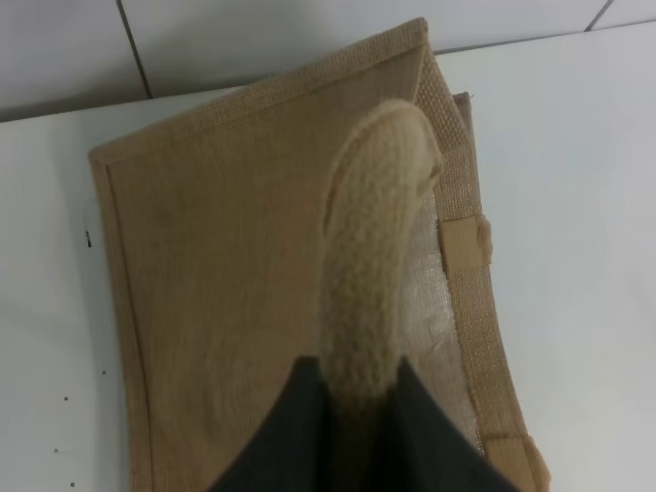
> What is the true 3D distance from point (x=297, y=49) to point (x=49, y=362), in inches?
They're about 11.9 inches apart.
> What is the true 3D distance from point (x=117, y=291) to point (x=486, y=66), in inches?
They're about 13.8 inches apart.
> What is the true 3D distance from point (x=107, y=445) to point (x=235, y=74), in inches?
They're about 12.0 inches apart.
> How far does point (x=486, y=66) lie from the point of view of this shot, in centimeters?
Point (x=486, y=66) sits about 53.1 centimeters away.
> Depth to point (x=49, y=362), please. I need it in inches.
18.1 inches, roughly.
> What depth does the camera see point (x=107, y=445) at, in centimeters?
Depth: 45.1 centimeters.
